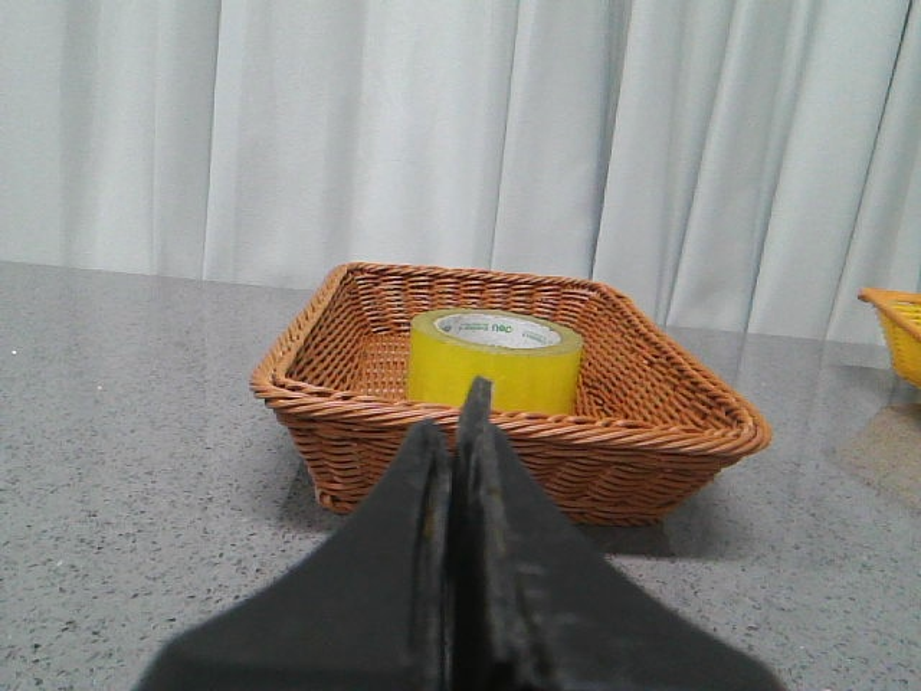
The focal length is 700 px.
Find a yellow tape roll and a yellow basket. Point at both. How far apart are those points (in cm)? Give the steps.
Yellow tape roll: at (528, 356), depth: about 40.7 cm
Yellow basket: at (897, 308), depth: about 61.1 cm
Difference in the image plane: about 33.6 cm
Depth difference = 61.1 - 40.7 = 20.4 cm
Total distance = sqrt(difference in the image plane^2 + depth difference^2) = sqrt(33.6^2 + 20.4^2) = 39.3 cm
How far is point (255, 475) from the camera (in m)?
0.371
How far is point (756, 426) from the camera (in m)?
0.330
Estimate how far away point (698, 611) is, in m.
0.297
